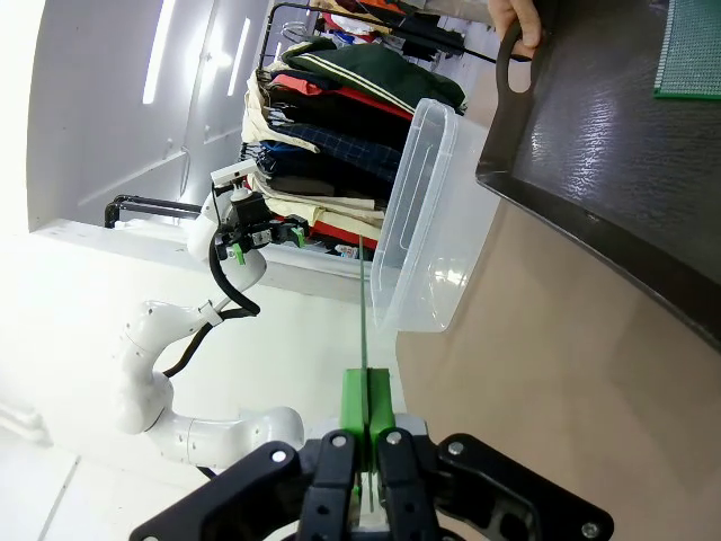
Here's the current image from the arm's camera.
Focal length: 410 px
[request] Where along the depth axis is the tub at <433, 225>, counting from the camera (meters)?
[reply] 0.5 m.
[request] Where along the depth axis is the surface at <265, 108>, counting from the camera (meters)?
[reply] 1.6 m.
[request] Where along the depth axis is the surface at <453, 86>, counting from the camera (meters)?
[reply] 1.5 m.
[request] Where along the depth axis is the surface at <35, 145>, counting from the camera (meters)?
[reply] 1.5 m.
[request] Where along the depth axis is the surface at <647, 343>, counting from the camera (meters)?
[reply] 0.2 m.
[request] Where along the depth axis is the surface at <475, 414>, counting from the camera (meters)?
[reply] 0.4 m.
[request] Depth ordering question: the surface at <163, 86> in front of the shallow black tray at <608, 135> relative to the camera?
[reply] Nope.
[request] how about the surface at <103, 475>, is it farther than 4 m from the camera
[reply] Nope.
